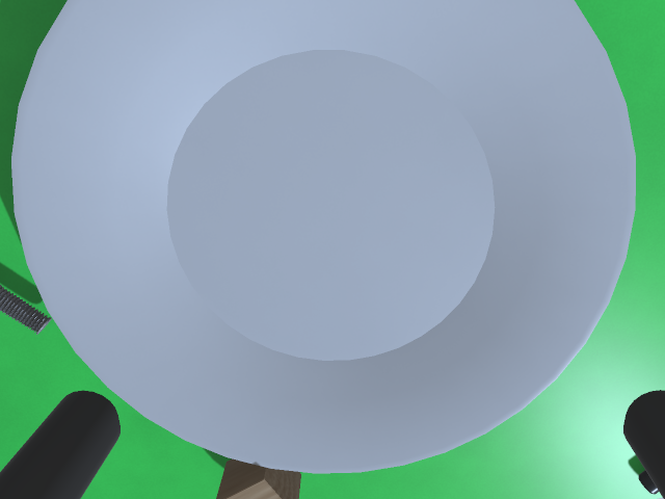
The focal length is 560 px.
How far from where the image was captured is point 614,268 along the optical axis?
194 millimetres

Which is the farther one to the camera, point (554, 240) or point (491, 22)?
point (554, 240)

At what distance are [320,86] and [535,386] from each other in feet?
0.457

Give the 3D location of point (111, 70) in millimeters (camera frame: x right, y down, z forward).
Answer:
(-69, -56, 180)

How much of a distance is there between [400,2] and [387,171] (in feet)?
0.182

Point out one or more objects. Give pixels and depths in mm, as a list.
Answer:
- plate (324, 214): 206 mm
- block (258, 482): 228 mm

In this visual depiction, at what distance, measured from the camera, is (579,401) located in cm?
23.9

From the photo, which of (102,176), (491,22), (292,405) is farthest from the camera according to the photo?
(292,405)

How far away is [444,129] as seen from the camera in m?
0.193

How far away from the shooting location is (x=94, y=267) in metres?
0.206

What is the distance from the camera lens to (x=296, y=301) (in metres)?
0.220

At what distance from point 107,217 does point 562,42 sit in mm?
162

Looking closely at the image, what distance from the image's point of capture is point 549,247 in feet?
0.657

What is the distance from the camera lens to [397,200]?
20.3 cm

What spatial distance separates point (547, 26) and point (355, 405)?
15.7 cm

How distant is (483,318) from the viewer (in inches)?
8.50

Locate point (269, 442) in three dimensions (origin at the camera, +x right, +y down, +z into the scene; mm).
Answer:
(-25, 79, 230)

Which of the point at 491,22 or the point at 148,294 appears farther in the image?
the point at 148,294
